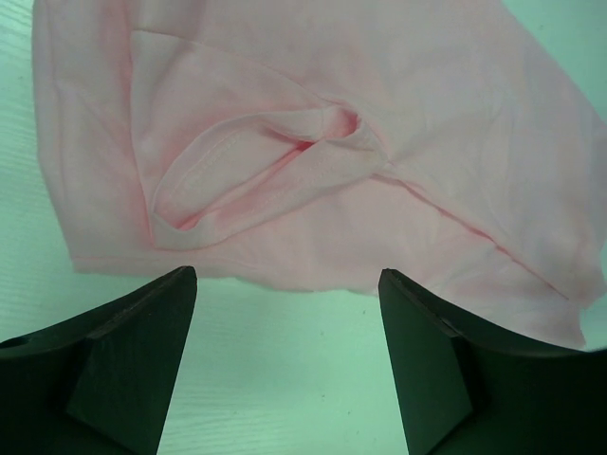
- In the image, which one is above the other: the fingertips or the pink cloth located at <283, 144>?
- the pink cloth located at <283, 144>
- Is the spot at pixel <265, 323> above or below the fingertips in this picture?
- below
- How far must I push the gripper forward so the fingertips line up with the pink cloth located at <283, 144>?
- around 10.5 cm
